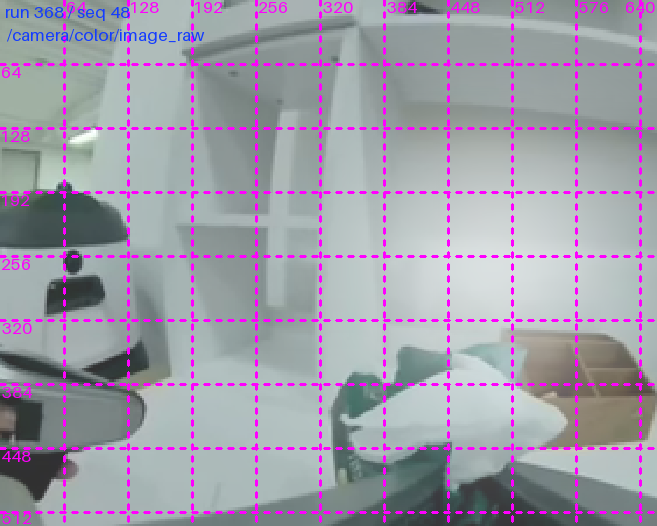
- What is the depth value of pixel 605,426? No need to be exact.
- Close to 0.28 m.
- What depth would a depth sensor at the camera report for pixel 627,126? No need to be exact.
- Somewhere near 0.42 m.
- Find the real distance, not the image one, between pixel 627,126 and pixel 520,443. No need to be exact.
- My estimate is 0.67 m.
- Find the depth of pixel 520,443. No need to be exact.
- Maybe 0.07 m.
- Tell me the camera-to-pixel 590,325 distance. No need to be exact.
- It's 0.47 m away.
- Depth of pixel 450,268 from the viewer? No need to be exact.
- Estimated at 0.60 m.
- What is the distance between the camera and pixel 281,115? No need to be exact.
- Roughly 0.73 m.
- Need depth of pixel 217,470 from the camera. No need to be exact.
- Looks like 0.32 m.
